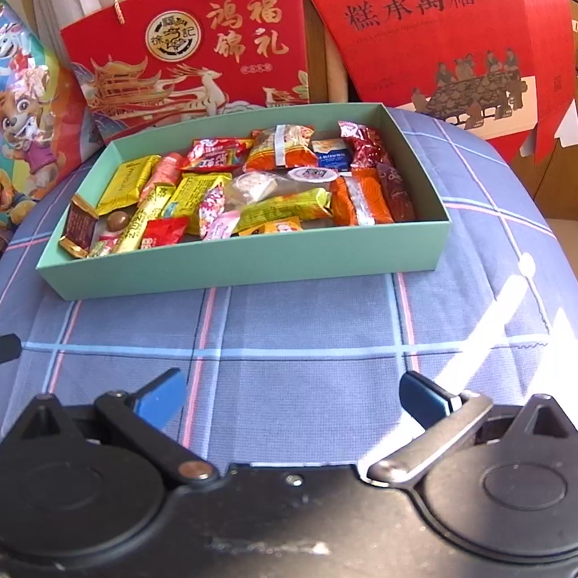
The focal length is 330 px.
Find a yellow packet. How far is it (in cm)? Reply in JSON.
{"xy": [309, 205], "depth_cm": 29.4}
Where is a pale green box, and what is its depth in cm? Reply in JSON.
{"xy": [336, 251], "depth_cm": 25.5}
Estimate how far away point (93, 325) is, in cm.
27.6
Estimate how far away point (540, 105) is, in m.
0.430
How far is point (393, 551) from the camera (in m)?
0.036
